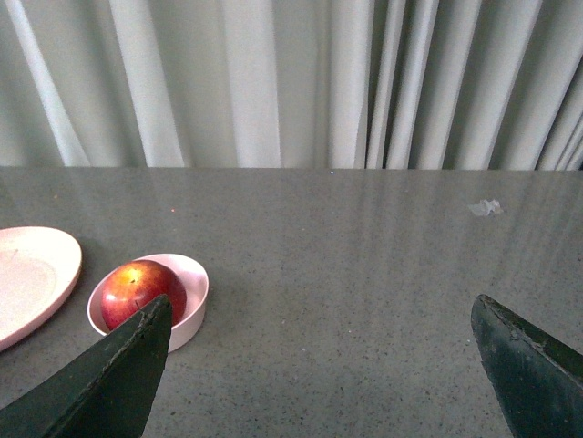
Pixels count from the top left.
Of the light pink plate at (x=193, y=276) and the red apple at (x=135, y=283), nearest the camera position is the red apple.
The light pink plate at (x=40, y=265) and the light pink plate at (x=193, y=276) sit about 224 mm from each other.
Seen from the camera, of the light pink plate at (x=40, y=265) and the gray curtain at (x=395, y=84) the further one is the gray curtain.
